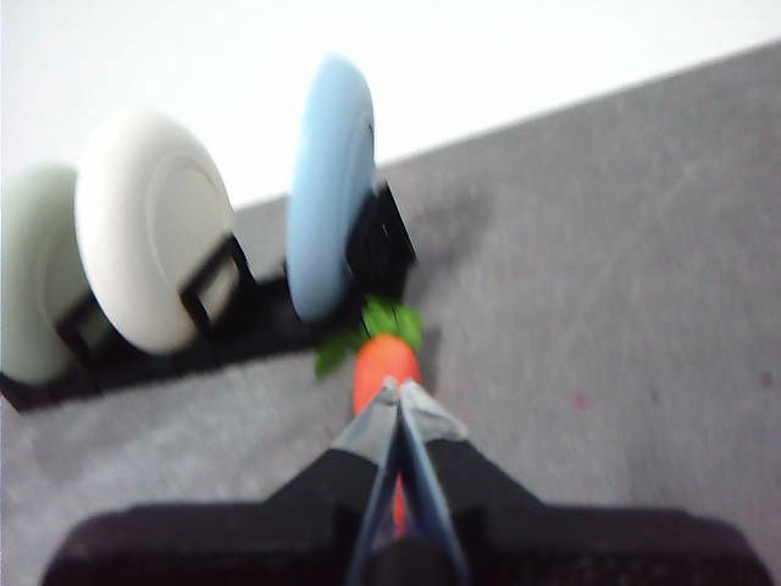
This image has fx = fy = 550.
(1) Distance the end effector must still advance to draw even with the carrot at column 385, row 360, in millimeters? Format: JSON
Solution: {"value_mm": 180}
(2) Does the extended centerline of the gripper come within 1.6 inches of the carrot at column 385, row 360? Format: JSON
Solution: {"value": false}
